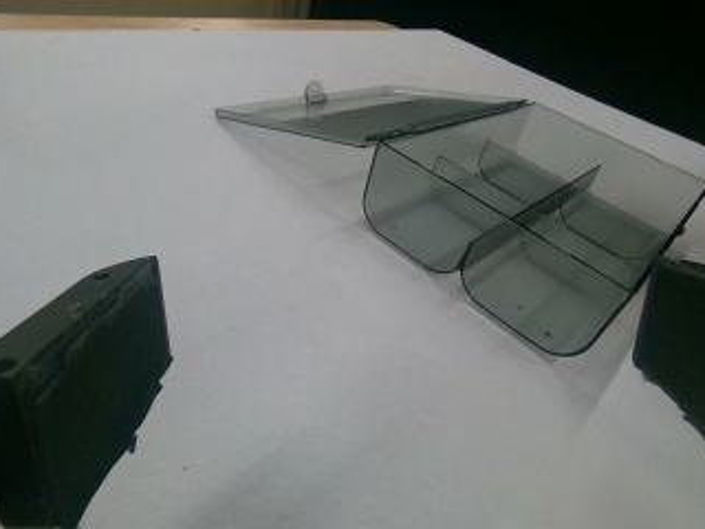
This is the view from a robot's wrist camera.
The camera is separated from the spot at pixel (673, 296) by 6.8 cm.
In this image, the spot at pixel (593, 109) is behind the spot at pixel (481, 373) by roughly 37.2 cm.
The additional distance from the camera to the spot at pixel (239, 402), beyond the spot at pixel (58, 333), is 8.2 cm.
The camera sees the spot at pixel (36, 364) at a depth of 5.7 cm.
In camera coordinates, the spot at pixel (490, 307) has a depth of 20.9 cm.
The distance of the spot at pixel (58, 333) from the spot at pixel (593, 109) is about 61.3 cm.
